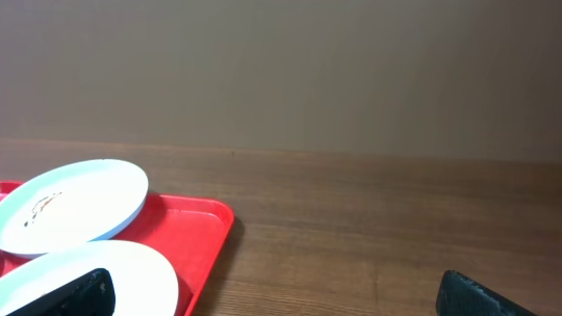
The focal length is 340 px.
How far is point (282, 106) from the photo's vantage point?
0.603 meters

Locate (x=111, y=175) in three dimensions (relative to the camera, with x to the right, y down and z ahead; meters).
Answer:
(-0.247, 0.025, 0.487)

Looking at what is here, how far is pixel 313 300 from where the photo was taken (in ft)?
1.047

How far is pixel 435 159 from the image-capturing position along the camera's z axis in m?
0.596

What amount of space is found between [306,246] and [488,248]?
0.208 meters

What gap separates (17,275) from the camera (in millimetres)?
316

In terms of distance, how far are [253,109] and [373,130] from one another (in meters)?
0.216

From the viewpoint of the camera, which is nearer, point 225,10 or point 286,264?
point 286,264

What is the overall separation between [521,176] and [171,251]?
1.770 feet

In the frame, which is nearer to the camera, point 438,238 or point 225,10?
point 438,238

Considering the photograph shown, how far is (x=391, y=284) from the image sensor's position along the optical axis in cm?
33.8

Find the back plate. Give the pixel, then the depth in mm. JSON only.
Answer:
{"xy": [72, 205], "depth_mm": 442}

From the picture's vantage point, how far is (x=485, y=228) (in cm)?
42.0

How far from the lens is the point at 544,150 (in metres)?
0.578

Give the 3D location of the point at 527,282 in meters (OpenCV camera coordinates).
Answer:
(0.249, 0.126, 0.340)

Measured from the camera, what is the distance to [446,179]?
53.3 cm

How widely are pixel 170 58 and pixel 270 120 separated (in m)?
0.206

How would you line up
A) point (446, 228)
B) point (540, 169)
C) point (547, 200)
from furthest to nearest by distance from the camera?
1. point (540, 169)
2. point (547, 200)
3. point (446, 228)
